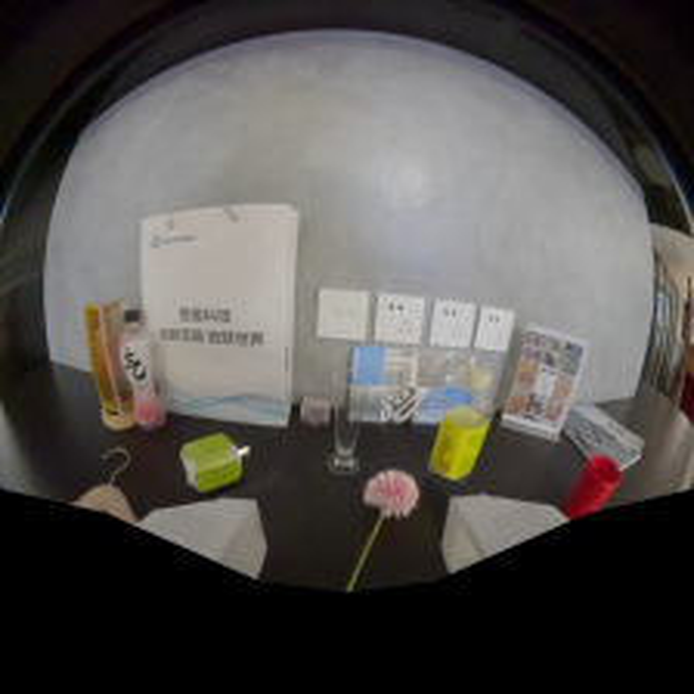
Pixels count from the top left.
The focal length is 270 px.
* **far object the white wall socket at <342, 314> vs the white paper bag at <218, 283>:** the white wall socket
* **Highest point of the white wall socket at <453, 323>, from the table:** 22.1 centimeters
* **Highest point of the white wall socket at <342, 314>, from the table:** 22.1 centimeters
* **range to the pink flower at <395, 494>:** 27.2 centimeters
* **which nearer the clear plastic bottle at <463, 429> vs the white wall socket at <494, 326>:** the clear plastic bottle
